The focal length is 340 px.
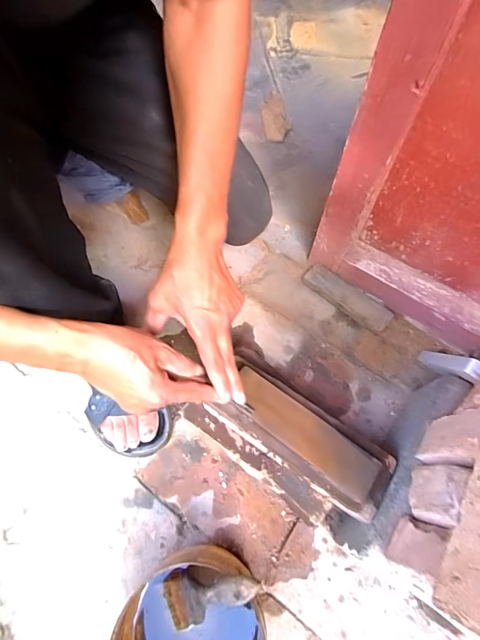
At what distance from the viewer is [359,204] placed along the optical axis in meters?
0.498

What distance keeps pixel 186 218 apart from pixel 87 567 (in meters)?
0.474

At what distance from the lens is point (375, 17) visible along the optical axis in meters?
1.077

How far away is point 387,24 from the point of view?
12.67 inches

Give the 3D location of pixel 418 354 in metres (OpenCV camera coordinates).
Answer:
(0.297, 0.057, 0.574)

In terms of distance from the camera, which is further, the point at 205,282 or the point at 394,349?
the point at 394,349

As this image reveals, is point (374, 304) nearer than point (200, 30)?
No

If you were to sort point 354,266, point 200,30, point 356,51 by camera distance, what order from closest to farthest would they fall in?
point 200,30 → point 354,266 → point 356,51

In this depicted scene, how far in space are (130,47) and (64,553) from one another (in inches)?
25.79

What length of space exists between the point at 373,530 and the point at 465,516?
0.136 metres

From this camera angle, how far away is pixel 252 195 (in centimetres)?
52.4

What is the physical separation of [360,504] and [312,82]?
40.17 inches

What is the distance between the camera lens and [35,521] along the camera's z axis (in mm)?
485

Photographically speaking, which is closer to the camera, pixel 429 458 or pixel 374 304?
pixel 429 458

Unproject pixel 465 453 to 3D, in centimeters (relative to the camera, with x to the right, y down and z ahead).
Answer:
(20.8, 12.3, 32.0)

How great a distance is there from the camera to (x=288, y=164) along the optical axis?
2.593ft

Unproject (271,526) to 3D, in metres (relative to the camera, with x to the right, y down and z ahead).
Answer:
(0.044, 0.286, 0.478)

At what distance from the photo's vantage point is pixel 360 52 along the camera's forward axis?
1.005m

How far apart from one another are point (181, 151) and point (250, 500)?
45.9cm

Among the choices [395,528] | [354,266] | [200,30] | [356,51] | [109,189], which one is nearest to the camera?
[200,30]

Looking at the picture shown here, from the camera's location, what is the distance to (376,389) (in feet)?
1.855

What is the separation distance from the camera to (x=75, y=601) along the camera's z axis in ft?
1.457

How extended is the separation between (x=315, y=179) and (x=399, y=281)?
0.331m
